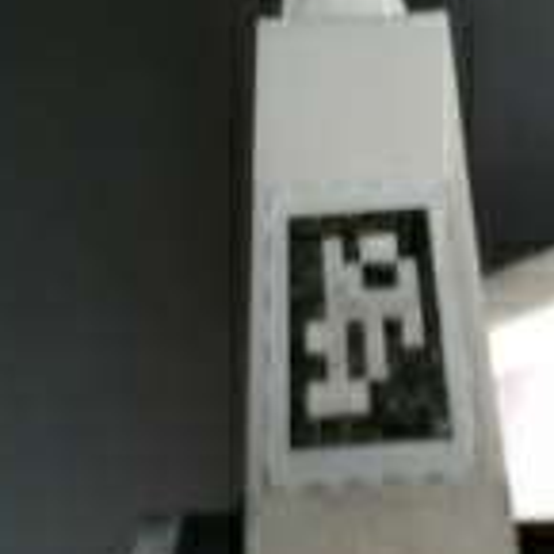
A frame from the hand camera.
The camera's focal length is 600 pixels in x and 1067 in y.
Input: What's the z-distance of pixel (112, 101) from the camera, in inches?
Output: approx. 6.0 in
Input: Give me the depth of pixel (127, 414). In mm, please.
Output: approx. 159 mm
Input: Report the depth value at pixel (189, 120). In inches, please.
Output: approx. 6.1 in
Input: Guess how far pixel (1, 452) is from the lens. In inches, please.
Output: approx. 6.2 in
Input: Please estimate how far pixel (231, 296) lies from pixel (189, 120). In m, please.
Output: approx. 0.027 m
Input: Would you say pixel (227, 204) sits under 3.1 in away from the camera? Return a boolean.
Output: false
